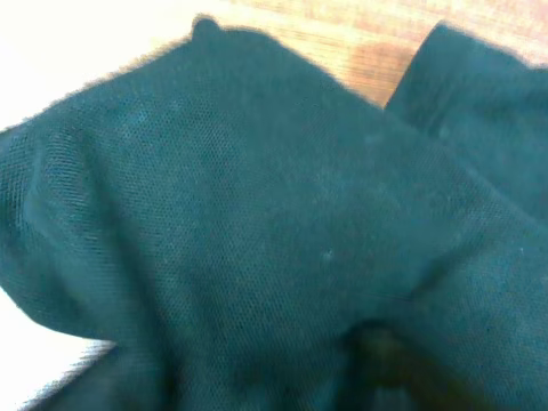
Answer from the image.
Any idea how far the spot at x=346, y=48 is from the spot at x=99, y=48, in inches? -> 4.1 inches
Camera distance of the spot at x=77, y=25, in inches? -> 5.3 inches
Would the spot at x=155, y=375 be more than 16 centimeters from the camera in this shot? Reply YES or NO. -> NO
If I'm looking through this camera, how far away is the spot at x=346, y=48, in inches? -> 6.6 inches
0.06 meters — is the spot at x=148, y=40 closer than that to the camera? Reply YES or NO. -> NO
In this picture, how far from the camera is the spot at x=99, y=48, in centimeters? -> 13.5 centimeters
